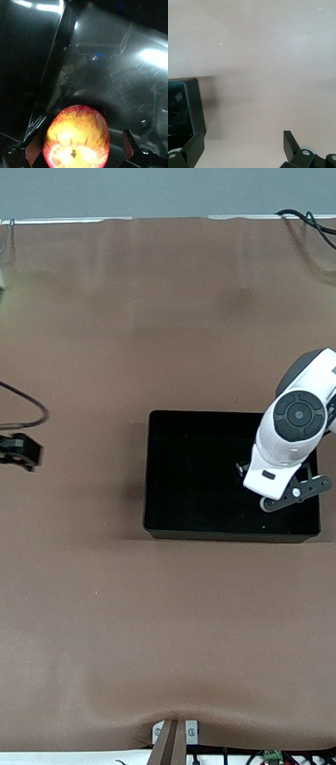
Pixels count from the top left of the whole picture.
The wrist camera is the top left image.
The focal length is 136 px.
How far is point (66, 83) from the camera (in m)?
0.183
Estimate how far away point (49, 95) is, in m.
0.188
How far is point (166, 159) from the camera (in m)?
0.097
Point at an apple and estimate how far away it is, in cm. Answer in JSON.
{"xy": [78, 136], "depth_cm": 13.0}
